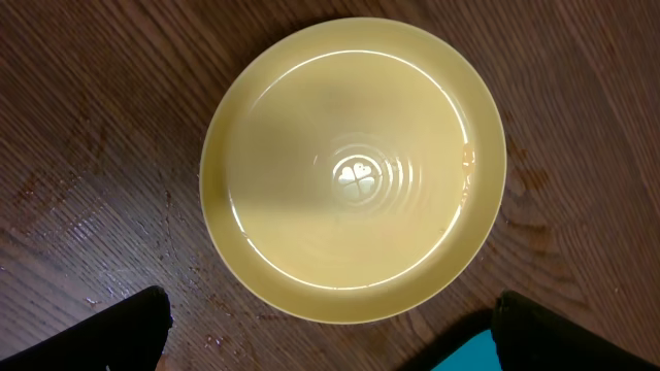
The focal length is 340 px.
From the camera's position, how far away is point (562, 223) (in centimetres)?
26.9

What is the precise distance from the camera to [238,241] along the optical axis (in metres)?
0.21

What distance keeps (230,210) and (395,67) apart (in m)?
0.13

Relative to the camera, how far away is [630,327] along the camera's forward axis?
12.22 inches

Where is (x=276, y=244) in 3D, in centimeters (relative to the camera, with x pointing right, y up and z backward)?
(-3.7, -3.8, -22.3)

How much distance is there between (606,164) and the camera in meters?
0.26

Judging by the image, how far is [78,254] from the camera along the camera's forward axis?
0.681 feet

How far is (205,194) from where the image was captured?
19.0 centimetres

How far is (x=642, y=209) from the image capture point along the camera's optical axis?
0.920ft

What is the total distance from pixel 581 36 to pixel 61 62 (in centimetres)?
33.1

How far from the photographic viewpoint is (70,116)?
0.622 ft

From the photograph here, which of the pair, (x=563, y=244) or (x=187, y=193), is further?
(x=563, y=244)

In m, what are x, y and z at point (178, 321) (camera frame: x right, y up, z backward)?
(-0.106, -0.093, -0.230)

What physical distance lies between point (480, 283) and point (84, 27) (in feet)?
1.03

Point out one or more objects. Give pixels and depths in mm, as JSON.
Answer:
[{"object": "turquoise tray", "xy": [469, 355], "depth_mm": 278}, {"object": "plate", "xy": [352, 164], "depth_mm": 221}]

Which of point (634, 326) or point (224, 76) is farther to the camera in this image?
point (634, 326)

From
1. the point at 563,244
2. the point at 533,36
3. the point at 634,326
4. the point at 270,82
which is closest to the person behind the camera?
the point at 270,82

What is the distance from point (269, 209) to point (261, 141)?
0.145 ft
